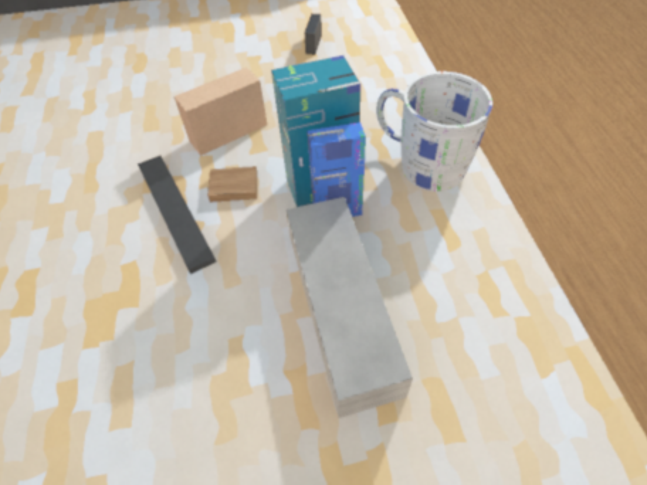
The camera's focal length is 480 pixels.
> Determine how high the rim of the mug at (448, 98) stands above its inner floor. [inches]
4.3
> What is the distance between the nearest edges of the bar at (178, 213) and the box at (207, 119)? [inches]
1.7
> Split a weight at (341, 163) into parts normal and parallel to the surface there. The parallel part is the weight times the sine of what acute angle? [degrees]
90
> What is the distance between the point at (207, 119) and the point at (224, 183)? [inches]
3.4
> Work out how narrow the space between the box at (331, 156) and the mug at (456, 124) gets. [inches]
2.6
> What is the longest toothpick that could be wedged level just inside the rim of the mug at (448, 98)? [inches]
3.6
